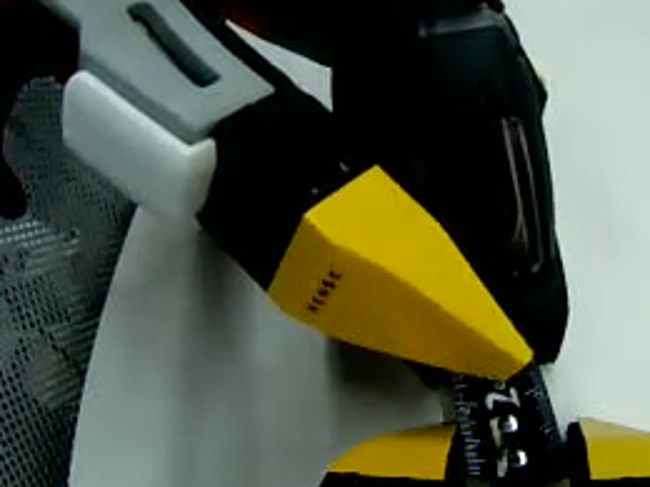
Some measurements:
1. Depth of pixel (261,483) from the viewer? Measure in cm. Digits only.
14.1
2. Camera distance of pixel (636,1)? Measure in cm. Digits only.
22.5
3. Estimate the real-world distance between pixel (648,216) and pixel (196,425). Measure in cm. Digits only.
16.0
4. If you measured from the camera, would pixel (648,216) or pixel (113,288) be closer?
pixel (648,216)
